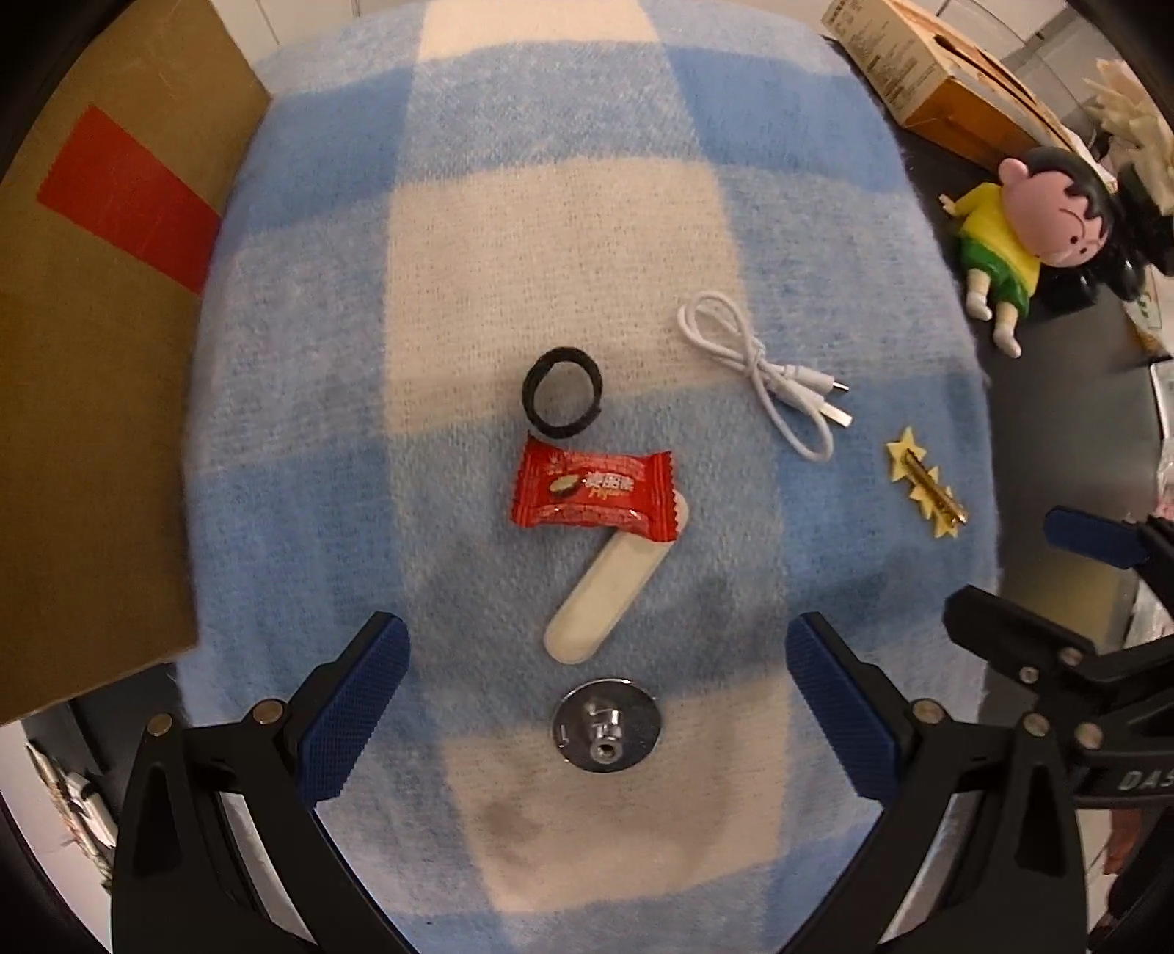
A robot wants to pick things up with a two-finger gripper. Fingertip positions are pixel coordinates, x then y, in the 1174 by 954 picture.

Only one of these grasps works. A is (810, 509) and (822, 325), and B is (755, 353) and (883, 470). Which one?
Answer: A

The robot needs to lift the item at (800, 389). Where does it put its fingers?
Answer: [[801, 474], [833, 354]]

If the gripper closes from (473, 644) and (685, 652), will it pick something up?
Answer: No

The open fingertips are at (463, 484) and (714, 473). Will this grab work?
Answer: Yes

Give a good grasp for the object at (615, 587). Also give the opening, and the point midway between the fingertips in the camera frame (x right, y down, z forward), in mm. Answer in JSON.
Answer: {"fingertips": [[478, 501], [701, 517]], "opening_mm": 69, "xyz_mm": [-2, 8, 136]}

